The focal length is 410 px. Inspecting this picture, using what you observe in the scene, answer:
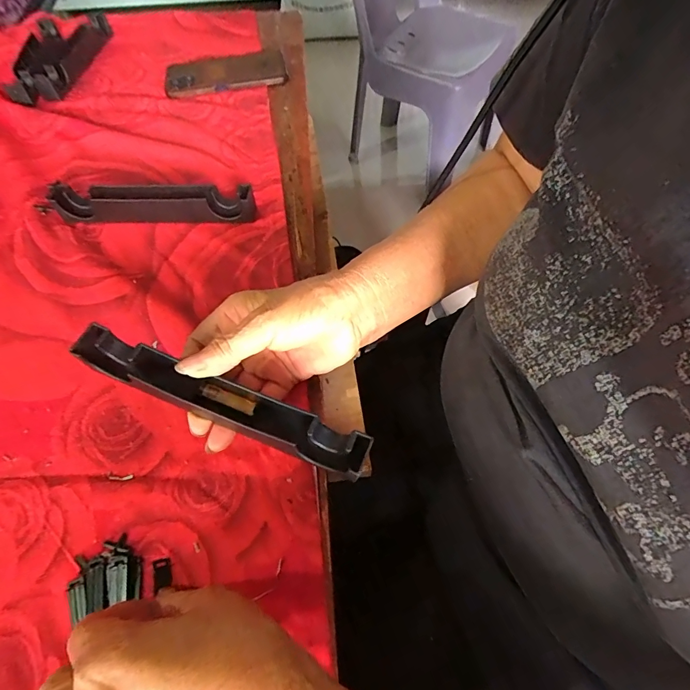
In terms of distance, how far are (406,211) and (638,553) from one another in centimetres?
123.0

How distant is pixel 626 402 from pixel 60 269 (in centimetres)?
45.9

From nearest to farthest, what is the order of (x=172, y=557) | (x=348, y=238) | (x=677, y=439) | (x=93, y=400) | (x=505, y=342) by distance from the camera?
(x=677, y=439) < (x=505, y=342) < (x=172, y=557) < (x=93, y=400) < (x=348, y=238)

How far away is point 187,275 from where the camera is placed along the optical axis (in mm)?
387

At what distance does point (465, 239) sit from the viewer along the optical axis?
12.91 inches

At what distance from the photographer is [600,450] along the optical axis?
18.9 centimetres

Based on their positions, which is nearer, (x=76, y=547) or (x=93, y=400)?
(x=76, y=547)

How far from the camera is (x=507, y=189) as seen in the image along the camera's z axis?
32.6 cm

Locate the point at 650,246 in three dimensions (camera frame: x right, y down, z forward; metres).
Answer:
(0.119, -0.038, 0.160)

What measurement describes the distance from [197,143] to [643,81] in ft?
1.479

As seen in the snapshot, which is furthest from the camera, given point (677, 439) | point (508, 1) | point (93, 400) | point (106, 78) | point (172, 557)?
point (508, 1)

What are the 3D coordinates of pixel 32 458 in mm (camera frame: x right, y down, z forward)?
(-229, 83, 301)

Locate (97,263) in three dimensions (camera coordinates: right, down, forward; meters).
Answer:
(-0.236, -0.077, 0.391)

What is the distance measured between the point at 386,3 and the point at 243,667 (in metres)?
1.300

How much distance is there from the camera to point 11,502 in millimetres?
286

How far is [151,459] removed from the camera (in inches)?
11.81

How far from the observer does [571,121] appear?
0.662 ft

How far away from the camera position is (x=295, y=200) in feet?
1.431

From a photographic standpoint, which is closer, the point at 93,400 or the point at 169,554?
the point at 169,554

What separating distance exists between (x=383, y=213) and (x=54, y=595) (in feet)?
3.951

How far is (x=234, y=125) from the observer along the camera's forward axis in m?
0.502

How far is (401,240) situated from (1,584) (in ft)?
1.154
